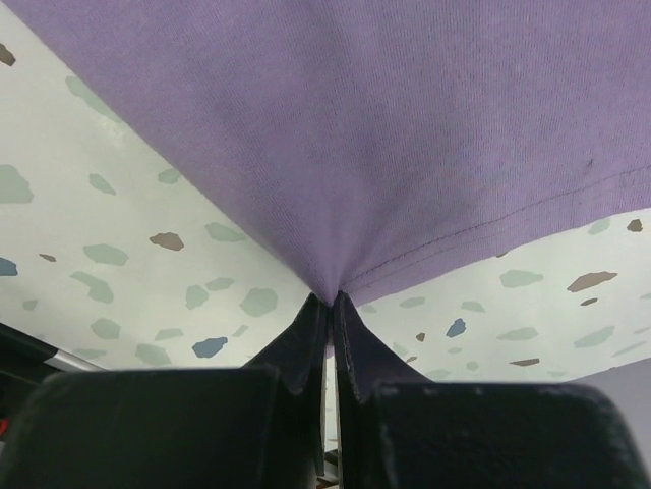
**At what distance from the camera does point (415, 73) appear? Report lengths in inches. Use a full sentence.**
Point (415, 73) has a depth from the camera of 4.2 in.

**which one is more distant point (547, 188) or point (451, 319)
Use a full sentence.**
Ranking point (547, 188) and point (451, 319) by depth, the farther comes out as point (451, 319).

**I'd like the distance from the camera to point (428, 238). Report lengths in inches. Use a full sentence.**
The camera sees point (428, 238) at a depth of 5.9 in.

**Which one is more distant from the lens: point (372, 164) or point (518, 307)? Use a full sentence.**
Between point (372, 164) and point (518, 307), the more distant from the lens is point (518, 307).

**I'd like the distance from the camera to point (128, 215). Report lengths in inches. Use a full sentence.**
The range from the camera to point (128, 215) is 5.1 in.

